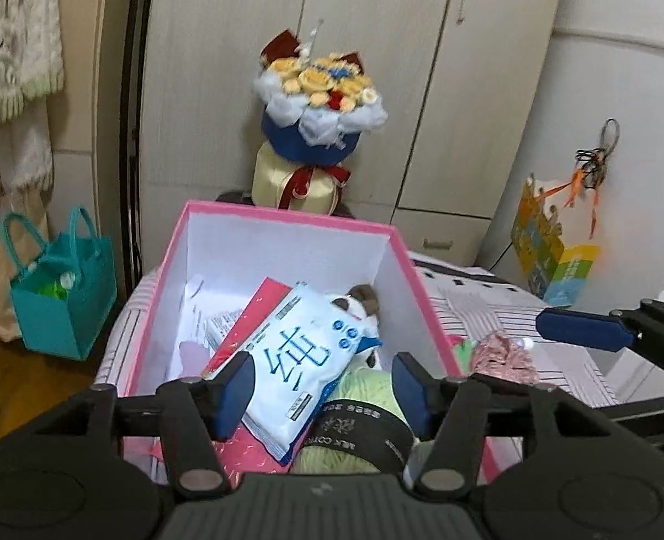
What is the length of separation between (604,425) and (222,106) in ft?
3.235

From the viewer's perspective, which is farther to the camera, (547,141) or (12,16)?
(547,141)

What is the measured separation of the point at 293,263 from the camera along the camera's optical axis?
0.411m

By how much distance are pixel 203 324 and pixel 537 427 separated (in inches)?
13.93

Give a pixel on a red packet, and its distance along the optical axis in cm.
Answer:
[259,304], 32.0 cm

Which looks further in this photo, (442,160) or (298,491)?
(442,160)

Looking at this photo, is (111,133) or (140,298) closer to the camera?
(140,298)

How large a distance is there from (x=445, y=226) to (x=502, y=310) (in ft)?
2.341

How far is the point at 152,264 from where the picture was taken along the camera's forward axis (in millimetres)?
1110

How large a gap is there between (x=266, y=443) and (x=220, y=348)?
3.28 inches

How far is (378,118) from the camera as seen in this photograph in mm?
761

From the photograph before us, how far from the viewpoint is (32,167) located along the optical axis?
0.886 meters

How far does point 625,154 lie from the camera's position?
0.719m

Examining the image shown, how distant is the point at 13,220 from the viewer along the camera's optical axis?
80.0 cm

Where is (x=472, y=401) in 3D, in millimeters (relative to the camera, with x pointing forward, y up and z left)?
(91, -31, -34)

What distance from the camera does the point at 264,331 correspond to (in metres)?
0.295

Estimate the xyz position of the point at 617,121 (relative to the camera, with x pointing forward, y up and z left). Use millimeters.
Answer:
(742, 339, -666)

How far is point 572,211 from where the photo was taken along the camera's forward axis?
2.605 ft
